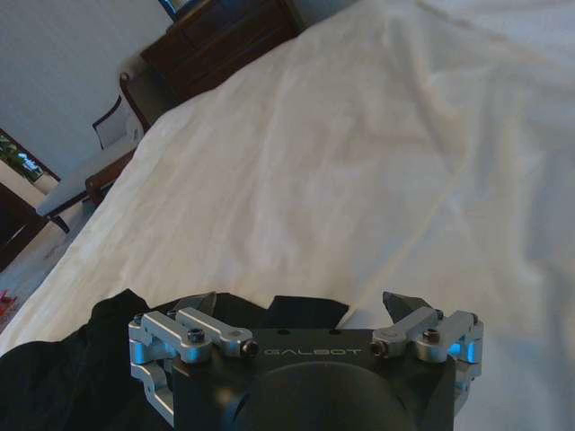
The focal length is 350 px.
The surface at 355,215 has a depth from the camera of 0.385 m.
The surface at 508,327 is at a depth of 0.223 m.
The camera's distance to the surface at 270,271 comes out to 0.403 m.
Seen from the camera, the surface at 305,285 lies at a depth of 0.359 m.
The surface at 177,116 has a depth from the camera of 1.292 m.
How much farther the surface at 62,57 is than the surface at 499,331 from the camera: 3.005 m.
Measured in 3D, the distance from the surface at 305,285 to the surface at 62,57 is 3.878 m.
